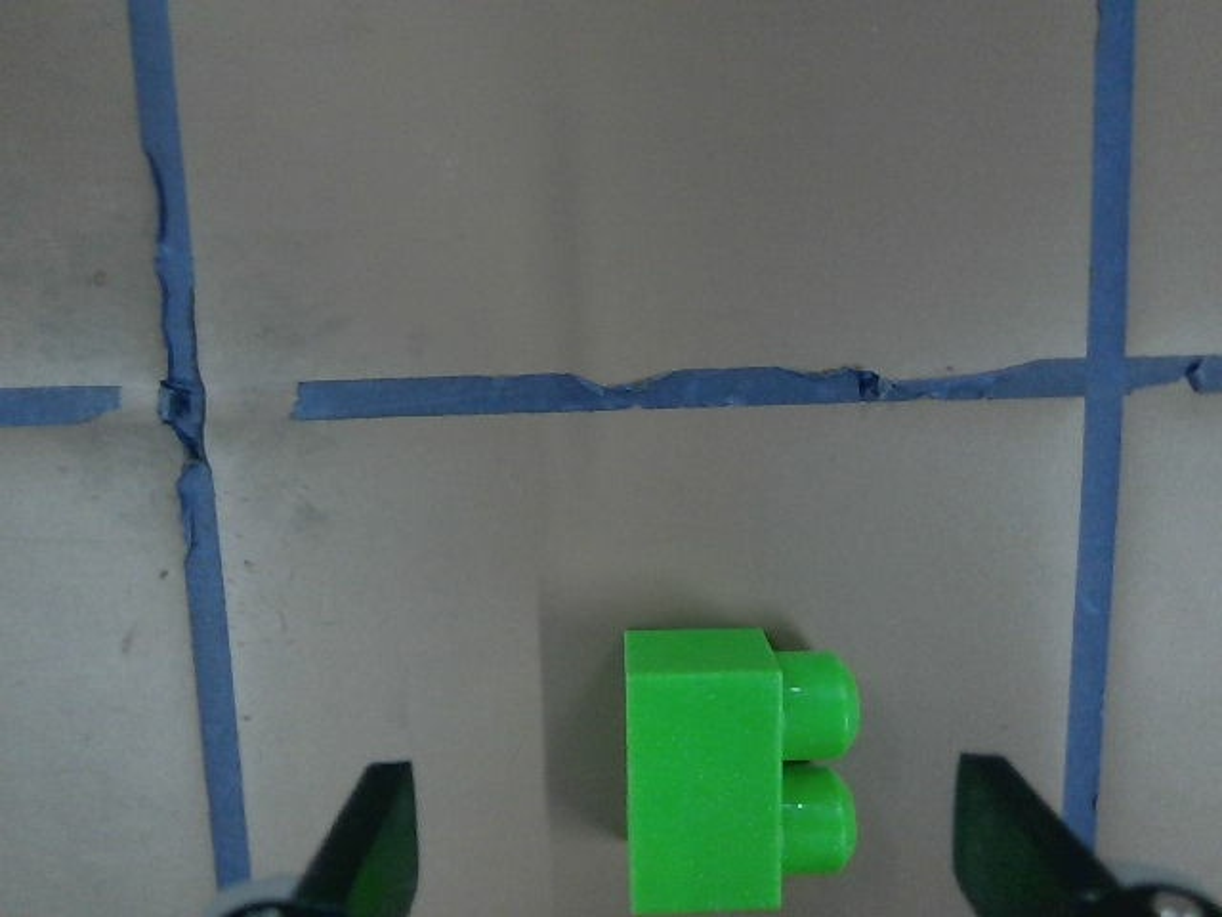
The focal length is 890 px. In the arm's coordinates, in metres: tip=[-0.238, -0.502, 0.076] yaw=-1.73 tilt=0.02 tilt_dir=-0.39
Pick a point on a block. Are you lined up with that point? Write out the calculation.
Block: pixel (736, 767)
Spot straight below the gripper: (664, 681)
Gap right in the picture ~ 0.017 m
Gap up in the picture ~ -0.022 m
Picture right, in the arm's axes = (cos(yaw), sin(yaw)) = (cos(-1.73), sin(-1.73)) = (-0.159, -0.987)
Picture up, in the arm's axes = (-sin(yaw), cos(yaw)) = (0.987, -0.159)
Move = gap right * picture right + gap up * picture up = 0.017 * (-0.159, -0.987) + (-0.022) * (0.987, -0.159) = (-0.024, -0.013) m
Goal = tip + move = (-0.238, -0.502) + (-0.024, -0.013) = (-0.262, -0.515) m
Distance to move = sqrt((-0.024)**2 + (-0.013)**2) = 0.027 m
Lined up (within 0.02 m)? 0.027 >= 0.02, so no
